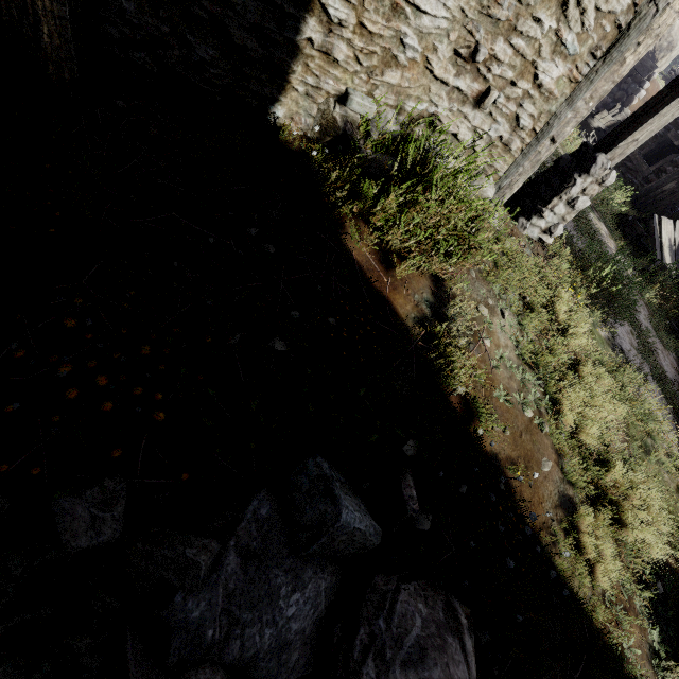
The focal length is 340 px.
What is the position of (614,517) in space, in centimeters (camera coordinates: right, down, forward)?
(268, 173, 330)

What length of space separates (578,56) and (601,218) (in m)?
6.71

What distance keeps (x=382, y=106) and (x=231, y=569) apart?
12.9 feet

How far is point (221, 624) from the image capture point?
135cm

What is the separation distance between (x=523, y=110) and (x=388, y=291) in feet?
9.02

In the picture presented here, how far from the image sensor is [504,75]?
341cm

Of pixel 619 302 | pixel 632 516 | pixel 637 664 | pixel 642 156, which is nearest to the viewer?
pixel 637 664

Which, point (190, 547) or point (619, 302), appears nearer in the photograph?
point (190, 547)

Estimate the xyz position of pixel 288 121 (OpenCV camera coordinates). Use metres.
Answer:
(-0.48, -2.03, 3.16)

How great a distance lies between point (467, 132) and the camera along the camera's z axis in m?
3.84

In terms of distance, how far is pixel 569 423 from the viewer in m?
3.51

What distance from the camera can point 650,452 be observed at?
14.8 ft

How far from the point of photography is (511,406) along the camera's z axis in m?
3.19

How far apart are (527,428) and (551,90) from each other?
360 cm

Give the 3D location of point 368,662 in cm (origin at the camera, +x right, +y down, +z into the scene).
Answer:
(13, 141, 149)

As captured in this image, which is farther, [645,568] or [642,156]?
[642,156]

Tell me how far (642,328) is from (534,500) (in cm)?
548

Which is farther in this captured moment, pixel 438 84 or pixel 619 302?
pixel 619 302

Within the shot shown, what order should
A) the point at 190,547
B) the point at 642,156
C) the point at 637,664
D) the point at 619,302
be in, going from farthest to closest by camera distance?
1. the point at 642,156
2. the point at 619,302
3. the point at 637,664
4. the point at 190,547

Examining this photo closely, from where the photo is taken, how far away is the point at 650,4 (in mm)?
3166

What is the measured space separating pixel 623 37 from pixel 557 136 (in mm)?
919

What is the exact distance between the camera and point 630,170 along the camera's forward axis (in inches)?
522

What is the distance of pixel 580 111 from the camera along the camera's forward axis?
12.6ft
